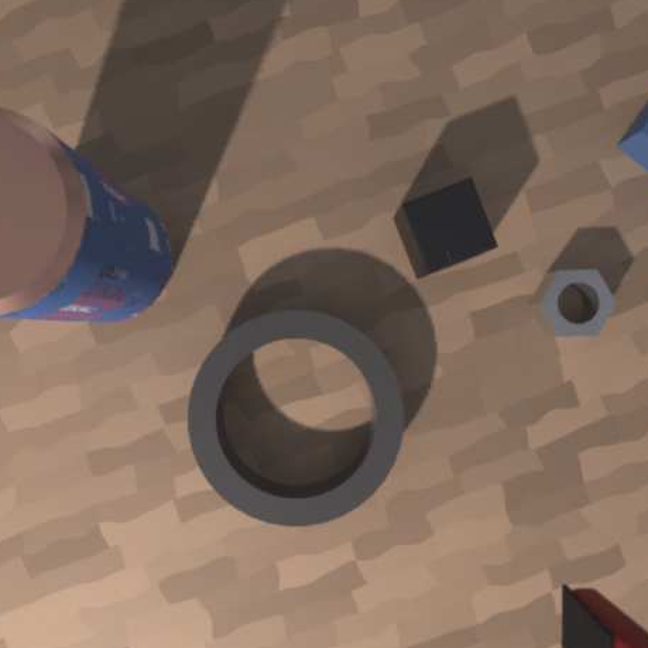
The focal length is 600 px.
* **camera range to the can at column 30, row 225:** 18.2 cm
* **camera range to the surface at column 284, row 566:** 30.3 cm
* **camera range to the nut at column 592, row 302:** 29.8 cm
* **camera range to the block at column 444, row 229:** 27.2 cm
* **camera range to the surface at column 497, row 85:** 30.8 cm
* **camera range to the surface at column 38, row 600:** 30.1 cm
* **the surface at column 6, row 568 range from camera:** 30.1 cm
